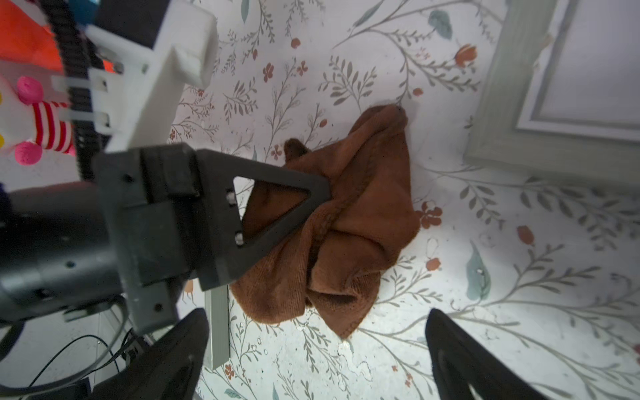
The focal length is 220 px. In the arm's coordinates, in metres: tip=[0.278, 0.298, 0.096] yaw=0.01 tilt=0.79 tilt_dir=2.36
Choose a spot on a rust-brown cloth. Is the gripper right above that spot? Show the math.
Rust-brown cloth: at (325, 267)
Spot straight below the gripper: (360, 294)
Offset right in the picture: about -0.012 m
Offset up in the picture: about 0.016 m
Picture right, in the arm's axes = (cos(yaw), sin(yaw)) = (cos(0.01), sin(0.01)) = (1.000, 0.010)
Picture up, in the arm's axes = (-sin(yaw), cos(yaw)) = (-0.010, 1.000)
Move = offset right * picture right + offset up * picture up = -0.012 * (1.000, 0.010) + 0.016 * (-0.010, 1.000) = (-0.012, 0.016) m
Goal = tip + move = (0.278, 0.298) + (-0.012, 0.016) = (0.266, 0.314) m
Distance to move = sqrt((-0.012)^2 + 0.016^2) = 0.02000 m
Lined up (within 0.02 m)? 0.02000 >= 0.02, so no
